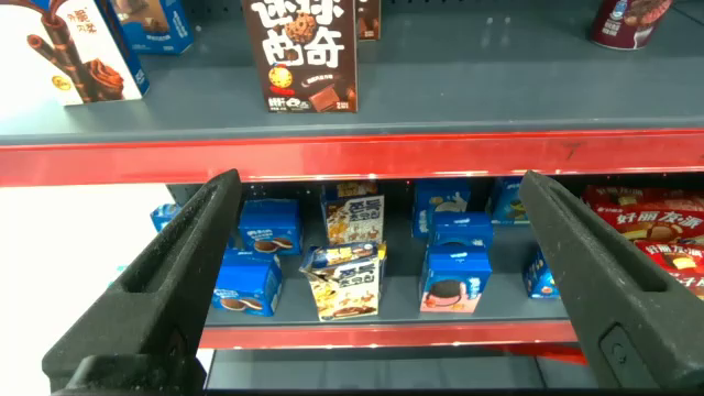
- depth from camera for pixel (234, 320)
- Maybe 58.7 centimetres.
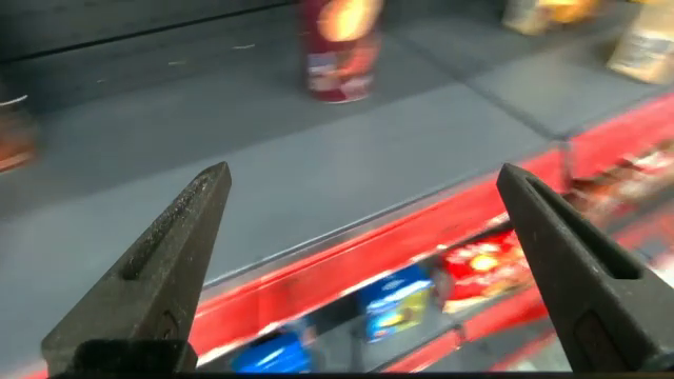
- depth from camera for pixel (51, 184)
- Maybe 28.3 centimetres.
